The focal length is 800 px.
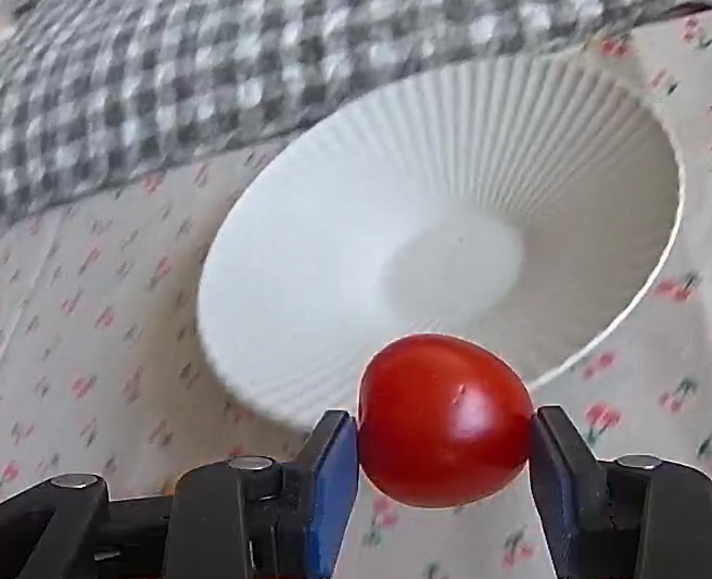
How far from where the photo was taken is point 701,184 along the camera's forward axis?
13.31 inches

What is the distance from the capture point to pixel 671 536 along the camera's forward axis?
7.7 centimetres

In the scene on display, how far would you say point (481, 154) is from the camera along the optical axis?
38.7 centimetres

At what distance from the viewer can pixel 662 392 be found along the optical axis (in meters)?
0.28

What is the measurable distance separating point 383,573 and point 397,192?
19.1 cm

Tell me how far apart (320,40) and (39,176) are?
0.24 meters

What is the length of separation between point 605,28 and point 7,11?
62.1 cm

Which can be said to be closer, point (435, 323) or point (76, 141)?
point (435, 323)

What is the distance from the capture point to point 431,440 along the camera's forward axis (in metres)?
0.13

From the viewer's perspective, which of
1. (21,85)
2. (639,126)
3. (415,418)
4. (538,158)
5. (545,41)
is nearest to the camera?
(415,418)

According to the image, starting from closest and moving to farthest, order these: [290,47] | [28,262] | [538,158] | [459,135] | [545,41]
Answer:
[538,158] → [459,135] → [545,41] → [290,47] → [28,262]

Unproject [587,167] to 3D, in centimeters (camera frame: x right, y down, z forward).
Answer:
(10.1, -5.3, 34.2)

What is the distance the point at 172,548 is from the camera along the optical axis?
0.08 metres

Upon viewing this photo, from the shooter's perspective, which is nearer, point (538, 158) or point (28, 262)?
point (538, 158)

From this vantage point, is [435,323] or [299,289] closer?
[435,323]

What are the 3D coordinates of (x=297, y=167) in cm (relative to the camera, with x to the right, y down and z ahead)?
(-3.0, -6.2, 41.3)

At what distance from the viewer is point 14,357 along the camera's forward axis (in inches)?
18.87

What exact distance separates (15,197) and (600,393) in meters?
0.47

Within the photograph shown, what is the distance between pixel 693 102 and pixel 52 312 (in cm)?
39.6

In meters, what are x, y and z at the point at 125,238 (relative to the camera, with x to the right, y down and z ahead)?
(-0.150, -0.031, 0.510)

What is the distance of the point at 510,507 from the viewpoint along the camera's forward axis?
0.910 ft

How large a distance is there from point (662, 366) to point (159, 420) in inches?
9.23

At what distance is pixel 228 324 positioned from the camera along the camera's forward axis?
0.35m
